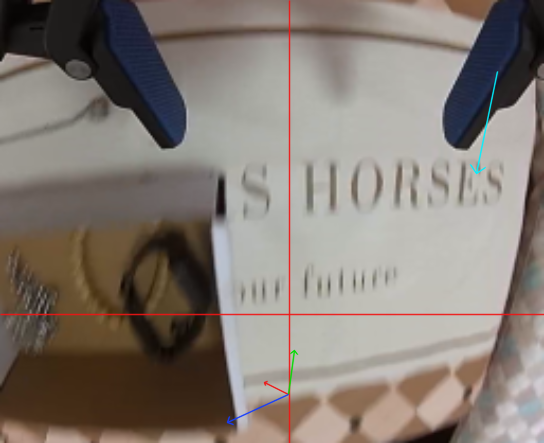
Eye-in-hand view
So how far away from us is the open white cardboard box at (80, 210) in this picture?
0.144 meters
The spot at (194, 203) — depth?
0.146 meters
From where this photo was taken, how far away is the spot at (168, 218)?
0.133 meters
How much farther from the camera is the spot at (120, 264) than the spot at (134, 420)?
0.031 meters
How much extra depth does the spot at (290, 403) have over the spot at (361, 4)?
0.090 meters
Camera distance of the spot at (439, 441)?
1.042 meters
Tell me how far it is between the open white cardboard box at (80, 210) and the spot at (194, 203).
0.052 meters
